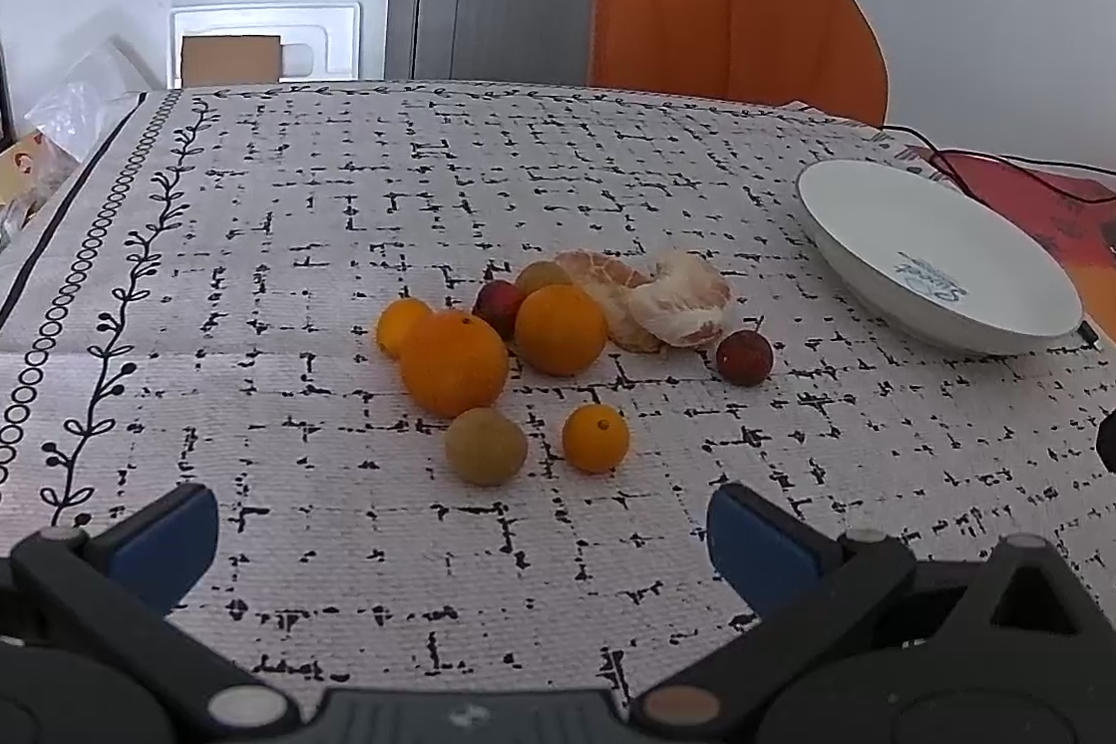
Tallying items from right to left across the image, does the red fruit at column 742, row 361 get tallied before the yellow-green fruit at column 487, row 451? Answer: yes
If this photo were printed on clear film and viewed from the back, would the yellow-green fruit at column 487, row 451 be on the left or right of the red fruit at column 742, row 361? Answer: right
